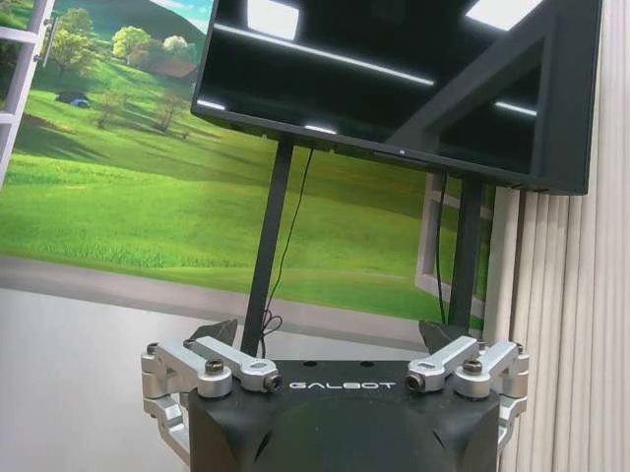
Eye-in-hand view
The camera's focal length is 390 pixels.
**Question:** Is it the black television at (404,78) or the spot at pixel (614,167) that's farther from the camera?
**Answer:** The spot at pixel (614,167).

**Question:** How far is the spot at pixel (614,167) away from the black television at (404,78)?
**Answer:** Around 0.659 m.

**Question:** Tell me the distance from the camera to the spot at pixel (304,344).
**Answer:** Around 1.054 m.

**Question:** Estimate the distance from the camera to the spot at pixel (578,406).
**Answer:** Around 0.951 m.

**Question:** Find the depth of the spot at pixel (157,176).
**Answer:** Around 1.076 m.

**Question:** Guess how far the spot at pixel (160,87) is from the lens.
**Answer:** Around 1.111 m.

